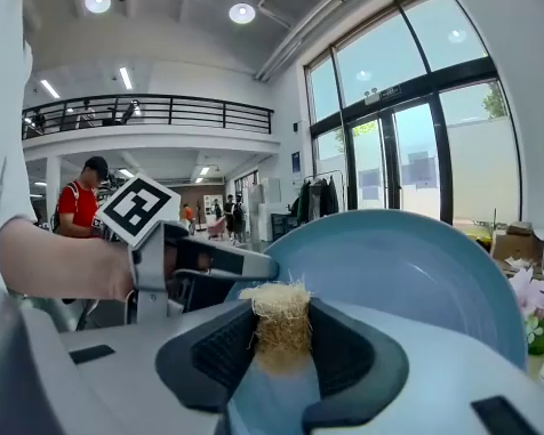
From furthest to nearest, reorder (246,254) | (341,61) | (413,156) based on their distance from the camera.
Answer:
(341,61) → (413,156) → (246,254)

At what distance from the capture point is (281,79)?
3.848 metres

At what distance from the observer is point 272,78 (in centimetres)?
420.4

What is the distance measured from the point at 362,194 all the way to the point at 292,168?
1.807 metres

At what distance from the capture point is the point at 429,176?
1.765 meters

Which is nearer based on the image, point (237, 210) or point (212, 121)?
point (212, 121)

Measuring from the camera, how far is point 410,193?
203.1 centimetres

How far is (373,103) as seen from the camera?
224.0cm

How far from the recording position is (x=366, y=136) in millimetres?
2536

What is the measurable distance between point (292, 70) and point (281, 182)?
2.898 m

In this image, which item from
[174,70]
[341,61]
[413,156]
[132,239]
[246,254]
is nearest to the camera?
[132,239]

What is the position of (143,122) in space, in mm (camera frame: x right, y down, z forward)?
(-2859, -2055, 3033)

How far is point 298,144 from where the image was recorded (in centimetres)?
364.6

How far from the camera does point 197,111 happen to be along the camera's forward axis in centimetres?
354.9

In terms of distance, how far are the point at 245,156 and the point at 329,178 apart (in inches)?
126.86

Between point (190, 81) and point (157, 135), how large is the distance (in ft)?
5.604

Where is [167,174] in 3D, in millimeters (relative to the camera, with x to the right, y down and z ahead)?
(-3943, -1606, 5880)

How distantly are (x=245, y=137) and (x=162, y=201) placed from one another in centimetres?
427.4

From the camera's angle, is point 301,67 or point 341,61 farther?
point 301,67

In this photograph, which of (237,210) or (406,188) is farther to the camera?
(237,210)

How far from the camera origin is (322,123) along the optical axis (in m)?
3.249

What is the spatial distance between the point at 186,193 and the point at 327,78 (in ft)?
20.184

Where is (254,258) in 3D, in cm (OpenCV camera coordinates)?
(-1.8, 4.2, 17.4)
